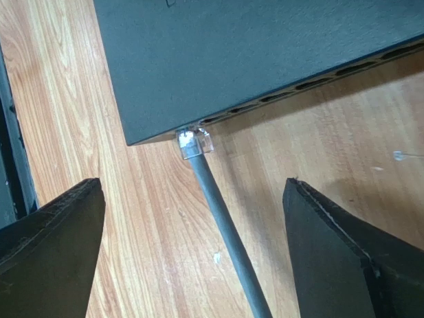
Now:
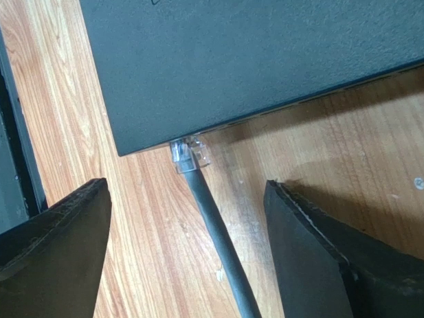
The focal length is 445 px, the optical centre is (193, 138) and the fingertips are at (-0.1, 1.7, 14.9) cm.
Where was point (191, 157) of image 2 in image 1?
[196, 144]
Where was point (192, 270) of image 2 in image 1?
[189, 256]
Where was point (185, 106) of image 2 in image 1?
[196, 93]
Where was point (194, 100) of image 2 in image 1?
[204, 88]
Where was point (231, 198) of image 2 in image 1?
[230, 184]
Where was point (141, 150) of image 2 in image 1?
[149, 138]
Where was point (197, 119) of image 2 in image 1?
[207, 104]
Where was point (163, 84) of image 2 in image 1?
[175, 75]
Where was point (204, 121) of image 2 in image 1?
[214, 106]
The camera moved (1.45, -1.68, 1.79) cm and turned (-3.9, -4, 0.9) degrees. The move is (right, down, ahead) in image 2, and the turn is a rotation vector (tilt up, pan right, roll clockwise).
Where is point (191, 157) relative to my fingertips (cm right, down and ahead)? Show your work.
Same point in image 1: (196, 144)
Lens distortion: small
Without the rotation = (196, 144) rotated by (3.9, 4, -0.9) degrees = (227, 113)
Shift in y = 113 - 157 = -44 px
Pixels from centre = 113 - 138 = -25 px
Depth = (focal length * move down - pixels from centre * move ahead) / shift = (445 * (-1.68) - (-25) * 1.79) / (-44) = (-747.6 - (-44.75)) / (-44) = -702.85 / (-44) = 16.0 cm
Right of the camera = (x - centre x) * depth / focal length = (191 - 193) * 16.0 / 445 = -0.1 cm
Down from the camera = (y - centre y) * depth / focal length = (157 - 138) * 16.0 / 445 = 0.7 cm
Offset = (right, down, depth) - fingertips = (-0.1, 0.7, 16.0) - (-0.1, 1.7, 14.9) = (0.0, -1.0, 1.1) cm
Would the fingertips close on that exact spot? maybe
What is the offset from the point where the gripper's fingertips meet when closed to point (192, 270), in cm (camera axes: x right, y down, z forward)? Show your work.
Same point in image 1: (189, 256)
Lens distortion: small
Without the rotation = (189, 256) rotated by (3.9, 4, -0.9) degrees = (222, 224)
Shift in y = 224 - 270 = -46 px
Pixels from centre = 224 - 138 = 86 px
Depth = (focal length * move down - pixels from centre * move ahead) / shift = (445 * (-1.68) - 86 * 1.79) / (-46) = (-747.6 - 153.94) / (-46) = -901.54 / (-46) = 19.6 cm
Right of the camera = (x - centre x) * depth / focal length = (192 - 193) * 19.6 / 445 = 0.0 cm
Down from the camera = (y - centre y) * depth / focal length = (270 - 138) * 19.6 / 445 = 5.8 cm
Offset = (right, down, depth) - fingertips = (0.0, 5.8, 19.6) - (-0.1, 1.7, 14.9) = (0.1, 4.1, 4.7) cm
Would the fingertips close on that exact spot? no
